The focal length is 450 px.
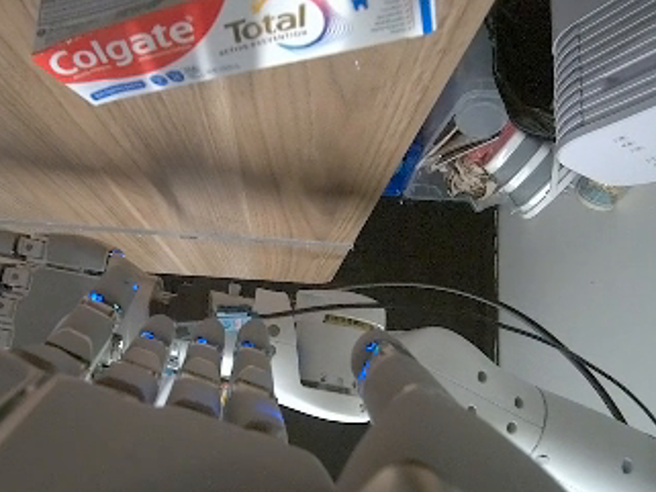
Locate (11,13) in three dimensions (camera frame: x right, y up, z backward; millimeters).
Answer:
(-131, 88, -184)

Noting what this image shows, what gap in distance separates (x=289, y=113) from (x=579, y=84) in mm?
742

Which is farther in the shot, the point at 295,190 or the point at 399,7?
the point at 295,190

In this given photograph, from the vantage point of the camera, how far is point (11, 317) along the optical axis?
0.284m

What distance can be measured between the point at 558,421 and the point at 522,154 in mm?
1148

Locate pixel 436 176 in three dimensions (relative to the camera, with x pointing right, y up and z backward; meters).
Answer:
(0.352, 0.206, -1.604)

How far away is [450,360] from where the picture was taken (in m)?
0.316

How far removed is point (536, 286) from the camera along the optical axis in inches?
64.75

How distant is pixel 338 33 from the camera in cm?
15.6

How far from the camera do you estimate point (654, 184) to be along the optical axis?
1.263 m

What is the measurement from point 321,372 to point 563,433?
0.549 ft

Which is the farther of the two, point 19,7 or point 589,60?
point 589,60

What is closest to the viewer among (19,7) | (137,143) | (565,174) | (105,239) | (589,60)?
(19,7)

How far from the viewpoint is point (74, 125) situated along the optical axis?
26.5 centimetres

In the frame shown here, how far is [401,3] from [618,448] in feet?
1.016

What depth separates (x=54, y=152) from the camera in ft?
0.976

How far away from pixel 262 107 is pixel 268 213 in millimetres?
159

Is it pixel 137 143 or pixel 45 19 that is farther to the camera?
pixel 137 143

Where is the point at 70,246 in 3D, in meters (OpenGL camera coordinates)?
(-0.180, 0.000, -0.299)

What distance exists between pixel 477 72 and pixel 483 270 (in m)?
0.877

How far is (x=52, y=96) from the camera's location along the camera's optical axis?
0.784 feet

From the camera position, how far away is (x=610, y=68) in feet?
2.612

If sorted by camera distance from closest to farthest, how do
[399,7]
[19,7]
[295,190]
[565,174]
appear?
[399,7], [19,7], [295,190], [565,174]
